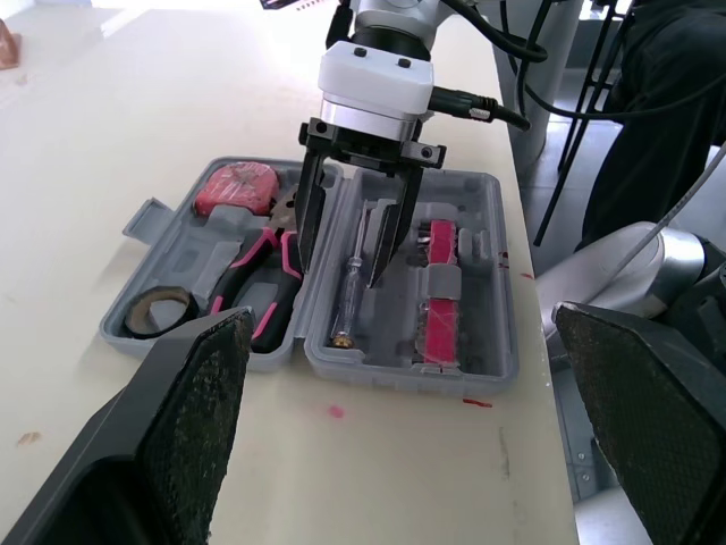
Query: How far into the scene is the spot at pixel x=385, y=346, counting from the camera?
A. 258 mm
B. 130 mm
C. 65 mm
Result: A. 258 mm
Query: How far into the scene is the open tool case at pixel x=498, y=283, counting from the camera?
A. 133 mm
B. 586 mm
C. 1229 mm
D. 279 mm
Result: D. 279 mm
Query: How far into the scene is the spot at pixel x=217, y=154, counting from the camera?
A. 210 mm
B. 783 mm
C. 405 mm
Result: C. 405 mm
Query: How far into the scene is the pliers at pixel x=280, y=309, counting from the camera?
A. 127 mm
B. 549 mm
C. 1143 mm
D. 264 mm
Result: D. 264 mm
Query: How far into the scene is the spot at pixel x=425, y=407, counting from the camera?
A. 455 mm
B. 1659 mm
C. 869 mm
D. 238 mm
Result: D. 238 mm
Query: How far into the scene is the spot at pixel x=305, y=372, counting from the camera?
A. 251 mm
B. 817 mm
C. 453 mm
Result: A. 251 mm
